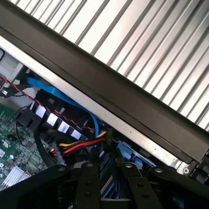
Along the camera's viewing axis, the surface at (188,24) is 14.1 inches out.
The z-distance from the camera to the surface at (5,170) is 12.4 inches.
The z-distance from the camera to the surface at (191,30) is 14.1 inches.
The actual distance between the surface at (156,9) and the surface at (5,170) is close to 17.4 inches.
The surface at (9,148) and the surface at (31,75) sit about 7.7 inches from each other.
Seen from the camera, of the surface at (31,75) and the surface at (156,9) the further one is the surface at (156,9).
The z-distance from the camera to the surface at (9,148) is 12.5 inches.
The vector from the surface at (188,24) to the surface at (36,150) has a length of 15.4 inches.
